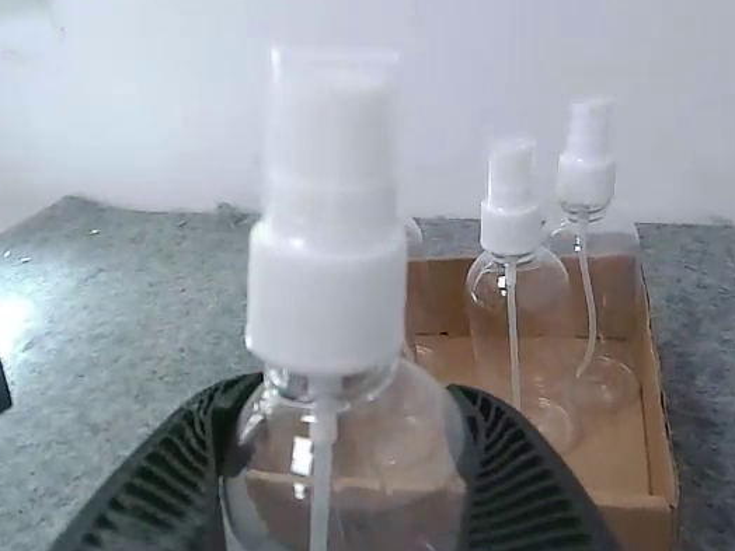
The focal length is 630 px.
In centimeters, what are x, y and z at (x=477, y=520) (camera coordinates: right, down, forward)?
(1.5, 3.4, 8.9)

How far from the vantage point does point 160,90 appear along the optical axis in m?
0.582

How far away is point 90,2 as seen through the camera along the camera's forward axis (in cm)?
54.7

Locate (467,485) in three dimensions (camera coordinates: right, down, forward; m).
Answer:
(0.015, 0.032, 0.097)

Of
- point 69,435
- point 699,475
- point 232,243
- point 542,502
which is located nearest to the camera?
point 542,502

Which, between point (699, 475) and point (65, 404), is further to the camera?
point (65, 404)

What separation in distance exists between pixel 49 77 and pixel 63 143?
74mm

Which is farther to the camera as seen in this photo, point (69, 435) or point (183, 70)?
point (183, 70)

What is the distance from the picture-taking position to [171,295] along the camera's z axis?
0.470 meters

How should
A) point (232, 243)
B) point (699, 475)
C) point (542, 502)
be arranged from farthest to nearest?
1. point (232, 243)
2. point (699, 475)
3. point (542, 502)

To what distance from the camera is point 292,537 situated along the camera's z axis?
0.101 m

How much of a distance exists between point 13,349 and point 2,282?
137mm

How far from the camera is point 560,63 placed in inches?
18.09

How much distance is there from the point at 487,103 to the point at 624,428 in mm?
294

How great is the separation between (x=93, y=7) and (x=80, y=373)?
331 mm

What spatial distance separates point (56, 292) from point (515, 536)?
0.516 m

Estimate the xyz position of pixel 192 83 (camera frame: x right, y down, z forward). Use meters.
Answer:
(-0.157, -0.173, 0.568)

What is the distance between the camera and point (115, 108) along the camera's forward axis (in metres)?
0.609

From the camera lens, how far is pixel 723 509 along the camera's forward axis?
0.794 feet

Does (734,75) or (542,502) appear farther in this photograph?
(734,75)

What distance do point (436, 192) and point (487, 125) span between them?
7.7 centimetres

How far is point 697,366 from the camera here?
30.3 cm

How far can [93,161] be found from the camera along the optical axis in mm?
670
